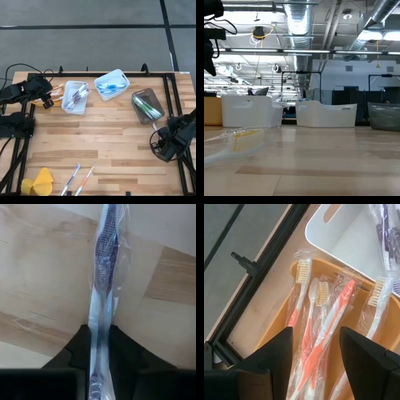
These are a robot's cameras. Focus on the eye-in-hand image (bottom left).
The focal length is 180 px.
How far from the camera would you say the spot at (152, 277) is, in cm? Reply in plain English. From the lens, the spot at (152, 277) is about 10.5cm away.
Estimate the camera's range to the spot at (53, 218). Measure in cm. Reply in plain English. In this image, the depth of the spot at (53, 218) is roughly 9.4cm.
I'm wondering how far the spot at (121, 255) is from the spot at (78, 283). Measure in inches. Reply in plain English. The distance of the spot at (78, 283) from the spot at (121, 255) is about 1.1in.
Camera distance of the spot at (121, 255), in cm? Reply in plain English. The spot at (121, 255) lies at roughly 10.0cm from the camera.
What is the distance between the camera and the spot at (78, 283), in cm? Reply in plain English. Measured from the camera, the spot at (78, 283) is 10.3cm away.
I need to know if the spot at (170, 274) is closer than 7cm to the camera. No
